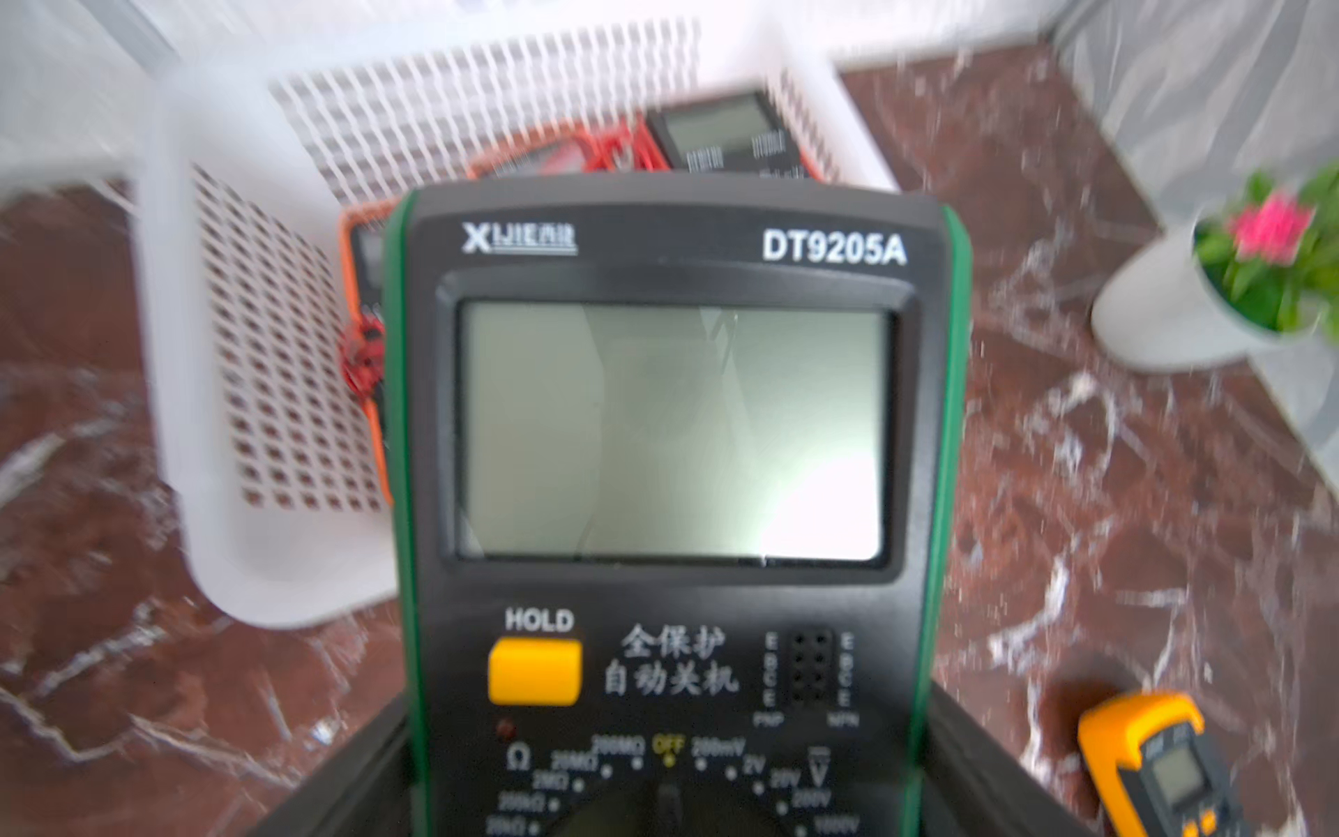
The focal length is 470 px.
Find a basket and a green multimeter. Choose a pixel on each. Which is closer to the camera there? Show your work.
Basket: pixel (286, 134), depth ≈ 25.9 cm
Green multimeter: pixel (676, 356), depth ≈ 6.6 cm
Comparison: 6.6 < 25.9
Closer to the camera: green multimeter
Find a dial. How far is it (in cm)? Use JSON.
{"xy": [653, 809], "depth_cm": 6.1}
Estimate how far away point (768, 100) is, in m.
0.29
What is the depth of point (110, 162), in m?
0.32
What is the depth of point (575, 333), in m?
0.07
